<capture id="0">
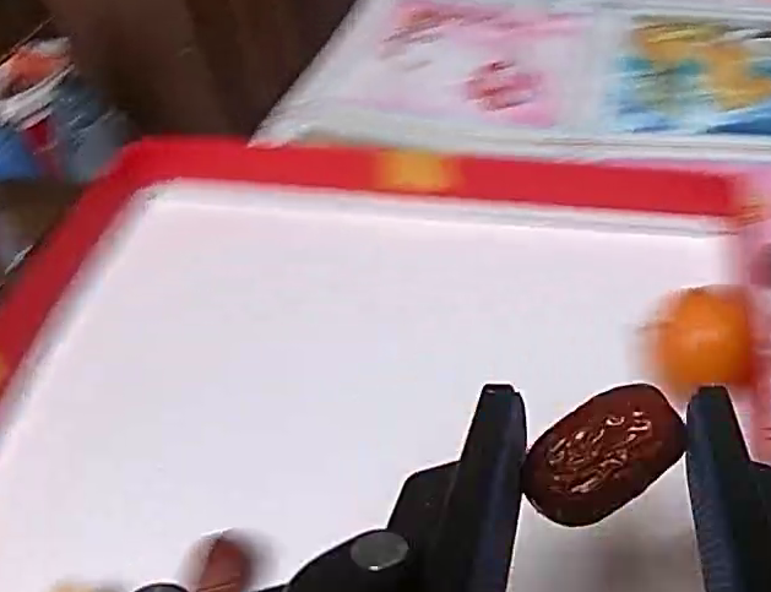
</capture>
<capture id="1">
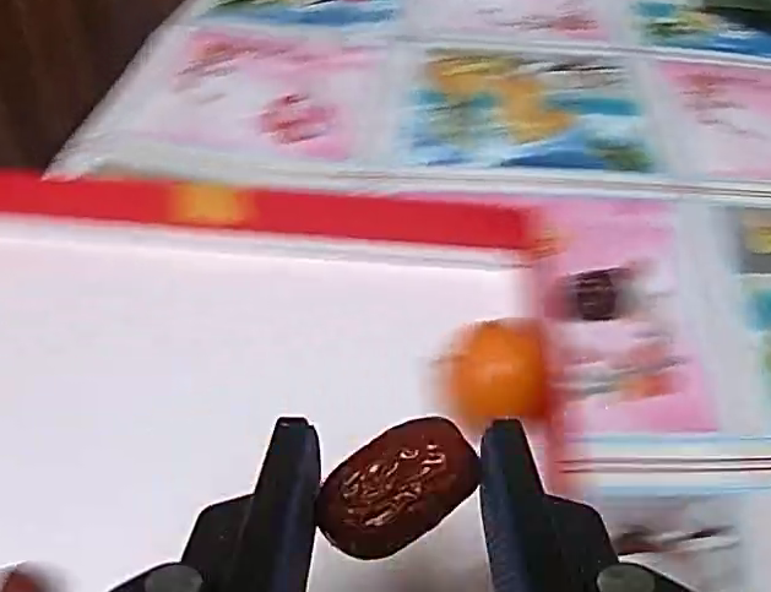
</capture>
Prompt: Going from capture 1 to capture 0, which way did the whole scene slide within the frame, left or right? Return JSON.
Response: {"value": "right"}

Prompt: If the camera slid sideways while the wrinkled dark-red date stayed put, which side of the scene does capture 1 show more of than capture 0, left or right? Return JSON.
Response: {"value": "right"}

